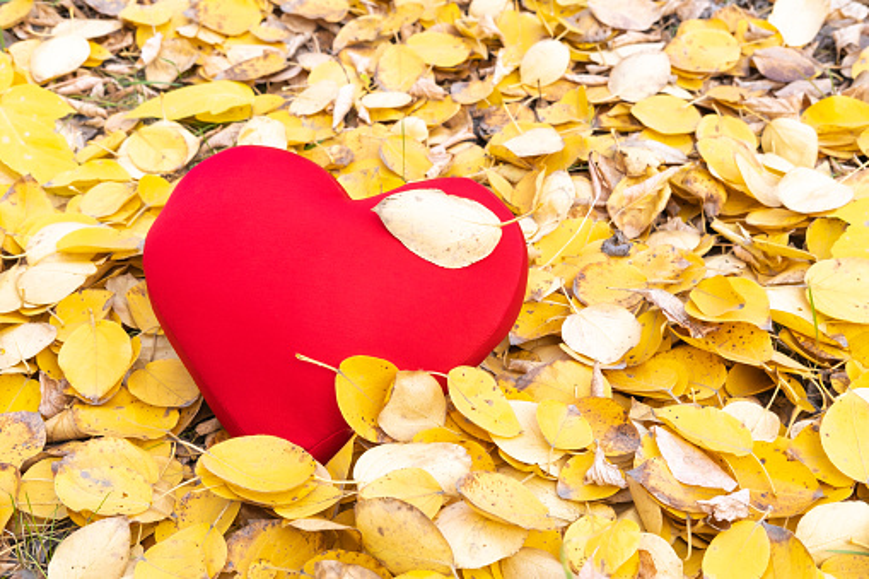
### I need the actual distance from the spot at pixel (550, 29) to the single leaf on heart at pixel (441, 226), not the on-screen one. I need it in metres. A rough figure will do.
0.32 m

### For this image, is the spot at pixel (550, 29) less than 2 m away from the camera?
yes

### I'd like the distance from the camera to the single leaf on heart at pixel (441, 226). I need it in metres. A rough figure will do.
0.61 m

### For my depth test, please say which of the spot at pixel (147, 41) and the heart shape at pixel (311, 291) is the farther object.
the spot at pixel (147, 41)

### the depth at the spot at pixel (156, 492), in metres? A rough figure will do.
0.62 m

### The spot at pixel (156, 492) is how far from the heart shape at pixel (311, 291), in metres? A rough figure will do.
0.14 m

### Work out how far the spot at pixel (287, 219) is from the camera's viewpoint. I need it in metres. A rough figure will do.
0.61 m

